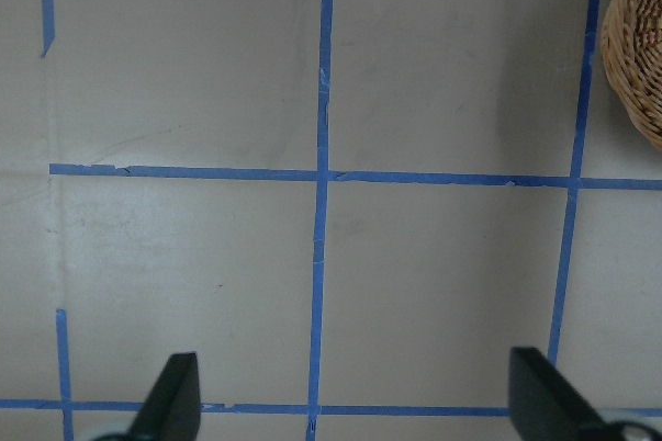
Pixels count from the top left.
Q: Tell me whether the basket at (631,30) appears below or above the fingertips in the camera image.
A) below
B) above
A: B) above
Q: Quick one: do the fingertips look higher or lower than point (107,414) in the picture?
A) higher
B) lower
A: A) higher
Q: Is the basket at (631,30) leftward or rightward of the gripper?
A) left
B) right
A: B) right
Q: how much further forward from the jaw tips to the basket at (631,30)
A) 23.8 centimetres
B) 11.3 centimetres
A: A) 23.8 centimetres
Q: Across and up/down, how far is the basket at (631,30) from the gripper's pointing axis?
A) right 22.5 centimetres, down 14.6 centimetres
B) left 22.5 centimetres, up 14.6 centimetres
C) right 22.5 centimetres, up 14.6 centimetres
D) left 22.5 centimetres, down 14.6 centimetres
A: C) right 22.5 centimetres, up 14.6 centimetres
